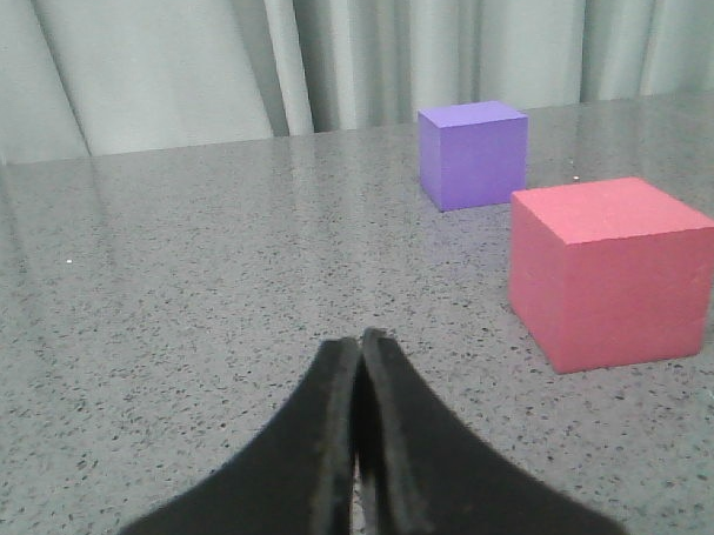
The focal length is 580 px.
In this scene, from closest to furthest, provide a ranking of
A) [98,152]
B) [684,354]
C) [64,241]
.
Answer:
[684,354] < [64,241] < [98,152]

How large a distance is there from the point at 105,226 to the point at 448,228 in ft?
0.832

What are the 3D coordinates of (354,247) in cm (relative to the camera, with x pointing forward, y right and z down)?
(36.1, -0.1, -1.3)

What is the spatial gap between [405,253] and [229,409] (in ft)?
0.503

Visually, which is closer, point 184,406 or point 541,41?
point 184,406

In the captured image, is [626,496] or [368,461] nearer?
[368,461]

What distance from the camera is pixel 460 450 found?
77 mm

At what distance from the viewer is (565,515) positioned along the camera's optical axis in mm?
63

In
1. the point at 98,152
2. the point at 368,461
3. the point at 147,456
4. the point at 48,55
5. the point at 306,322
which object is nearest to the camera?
the point at 368,461

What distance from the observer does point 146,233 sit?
0.412 meters

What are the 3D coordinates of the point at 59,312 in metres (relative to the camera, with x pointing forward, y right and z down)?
(0.319, -0.163, 0.024)

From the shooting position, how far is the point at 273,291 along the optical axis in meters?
0.320

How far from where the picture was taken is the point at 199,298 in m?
0.319

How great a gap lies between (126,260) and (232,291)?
0.095 metres

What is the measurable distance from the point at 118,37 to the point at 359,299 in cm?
44.0

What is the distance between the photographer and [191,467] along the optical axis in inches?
8.26

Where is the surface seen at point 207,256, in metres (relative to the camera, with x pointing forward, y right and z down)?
(0.367, -0.095, -0.007)

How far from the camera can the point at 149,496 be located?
0.654ft

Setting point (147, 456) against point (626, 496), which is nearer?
point (626, 496)

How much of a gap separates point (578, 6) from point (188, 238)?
1.598ft

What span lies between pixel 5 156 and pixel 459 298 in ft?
1.780

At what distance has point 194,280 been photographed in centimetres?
34.0

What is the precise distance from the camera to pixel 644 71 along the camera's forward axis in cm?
65.7
